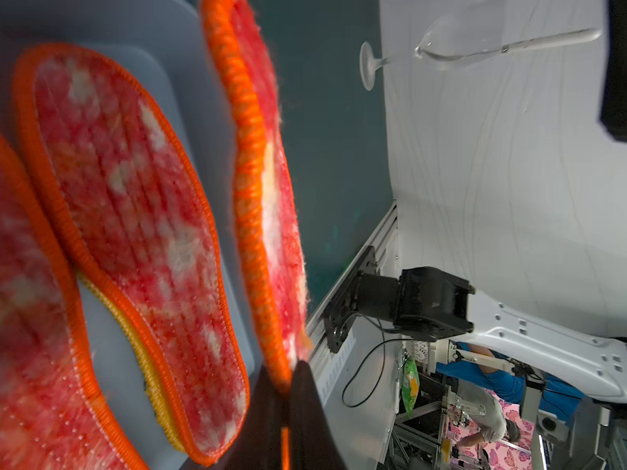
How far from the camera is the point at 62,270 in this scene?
0.305 feet

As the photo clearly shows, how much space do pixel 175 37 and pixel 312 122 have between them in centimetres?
19.0

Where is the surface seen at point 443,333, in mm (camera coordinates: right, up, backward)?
(162, -117, -359)

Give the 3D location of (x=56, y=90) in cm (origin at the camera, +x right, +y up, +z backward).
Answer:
(-10.1, 5.4, -9.2)

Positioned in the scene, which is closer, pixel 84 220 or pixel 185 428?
pixel 84 220

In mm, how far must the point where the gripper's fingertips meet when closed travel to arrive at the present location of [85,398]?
89

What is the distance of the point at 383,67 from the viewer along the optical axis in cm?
53.5

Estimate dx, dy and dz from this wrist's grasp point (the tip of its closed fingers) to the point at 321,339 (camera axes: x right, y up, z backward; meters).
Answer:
(0.018, -0.083, -0.263)

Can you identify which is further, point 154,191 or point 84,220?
point 154,191

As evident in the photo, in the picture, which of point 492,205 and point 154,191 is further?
point 492,205

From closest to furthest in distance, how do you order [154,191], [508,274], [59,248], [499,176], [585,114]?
[59,248] → [154,191] → [585,114] → [499,176] → [508,274]

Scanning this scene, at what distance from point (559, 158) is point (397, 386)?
611 mm

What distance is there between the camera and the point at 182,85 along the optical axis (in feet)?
0.49

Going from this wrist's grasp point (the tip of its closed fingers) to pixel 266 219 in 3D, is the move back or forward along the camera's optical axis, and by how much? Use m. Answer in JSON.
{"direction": "back", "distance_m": 0.023}

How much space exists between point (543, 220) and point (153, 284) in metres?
0.68

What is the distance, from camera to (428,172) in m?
0.61

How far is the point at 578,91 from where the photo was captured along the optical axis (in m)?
0.47

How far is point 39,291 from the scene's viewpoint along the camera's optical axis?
8.7cm

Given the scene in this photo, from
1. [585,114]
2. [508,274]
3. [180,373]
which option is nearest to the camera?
[180,373]

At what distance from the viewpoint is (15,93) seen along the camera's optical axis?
0.275 feet

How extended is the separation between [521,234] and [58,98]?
72.1 cm

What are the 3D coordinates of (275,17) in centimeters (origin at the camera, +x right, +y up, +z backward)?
(-3.7, 19.0, -23.7)

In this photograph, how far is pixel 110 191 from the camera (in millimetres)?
110

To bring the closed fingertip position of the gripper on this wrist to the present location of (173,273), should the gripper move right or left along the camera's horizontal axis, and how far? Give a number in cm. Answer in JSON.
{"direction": "left", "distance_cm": 6.9}

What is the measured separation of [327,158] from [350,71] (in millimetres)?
149

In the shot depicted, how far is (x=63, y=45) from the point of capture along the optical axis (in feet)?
0.31

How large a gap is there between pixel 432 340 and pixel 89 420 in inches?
14.15
